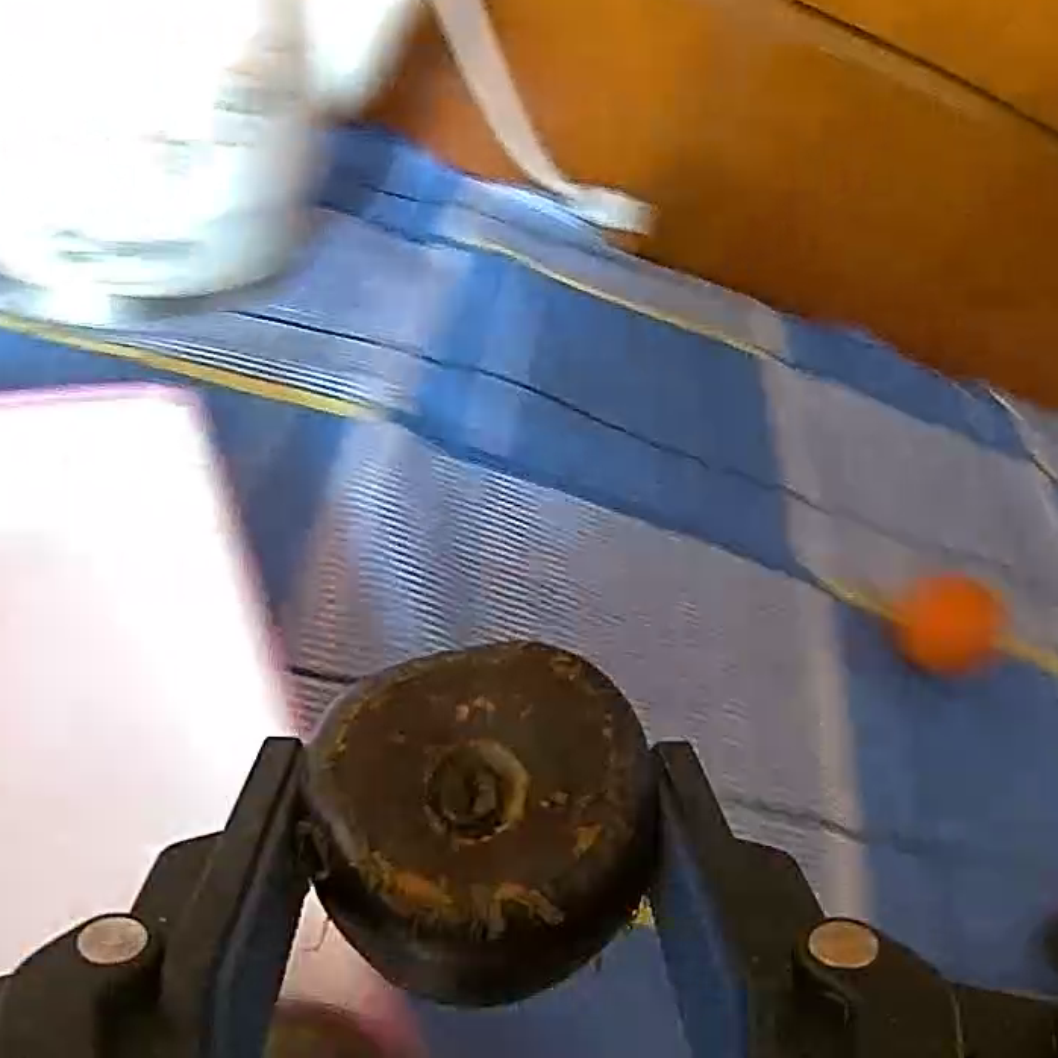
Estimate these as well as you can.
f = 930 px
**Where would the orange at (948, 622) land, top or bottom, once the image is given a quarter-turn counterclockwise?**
top

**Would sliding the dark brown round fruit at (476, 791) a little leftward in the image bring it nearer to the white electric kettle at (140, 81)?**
yes

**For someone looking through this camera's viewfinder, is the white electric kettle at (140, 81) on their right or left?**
left

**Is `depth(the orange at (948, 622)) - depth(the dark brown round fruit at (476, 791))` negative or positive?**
positive

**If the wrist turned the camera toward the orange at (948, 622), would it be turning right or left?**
right

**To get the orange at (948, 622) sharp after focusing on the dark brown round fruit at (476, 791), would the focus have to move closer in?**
no

